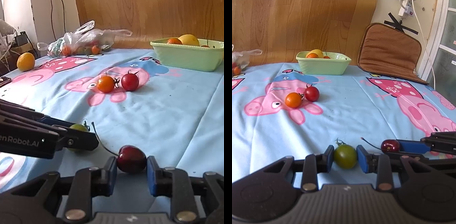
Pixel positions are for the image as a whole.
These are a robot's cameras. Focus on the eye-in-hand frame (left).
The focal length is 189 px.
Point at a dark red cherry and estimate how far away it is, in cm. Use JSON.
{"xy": [131, 159], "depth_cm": 14.0}
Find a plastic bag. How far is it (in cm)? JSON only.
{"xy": [82, 40], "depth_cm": 59.5}
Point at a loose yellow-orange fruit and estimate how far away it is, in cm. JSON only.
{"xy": [25, 61], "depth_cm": 52.4}
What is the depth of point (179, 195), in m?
0.071
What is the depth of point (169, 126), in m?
0.218
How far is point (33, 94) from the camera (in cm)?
35.0
